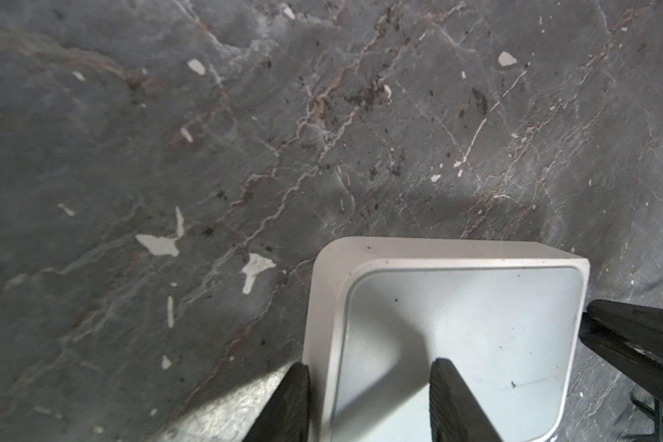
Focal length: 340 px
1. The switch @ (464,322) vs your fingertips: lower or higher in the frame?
In the frame, the switch @ (464,322) appears higher than the fingertips.
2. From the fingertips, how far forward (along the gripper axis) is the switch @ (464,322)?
Around 1.3 centimeters to go.
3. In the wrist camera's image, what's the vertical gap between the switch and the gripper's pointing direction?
Moving 0.9 centimeters up aligns it.
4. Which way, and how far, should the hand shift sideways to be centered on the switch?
Probably 2.9 centimeters to the right.
